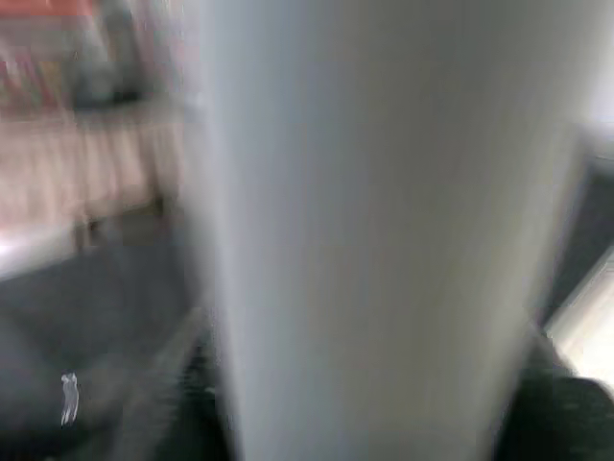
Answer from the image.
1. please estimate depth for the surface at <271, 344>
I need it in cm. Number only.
6.1
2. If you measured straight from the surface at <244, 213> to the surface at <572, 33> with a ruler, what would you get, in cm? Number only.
4.2
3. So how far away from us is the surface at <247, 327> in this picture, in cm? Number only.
6.1
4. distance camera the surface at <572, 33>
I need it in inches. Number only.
1.6
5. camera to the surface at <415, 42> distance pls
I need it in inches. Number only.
1.6
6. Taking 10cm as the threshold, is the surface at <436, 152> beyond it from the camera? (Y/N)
N.
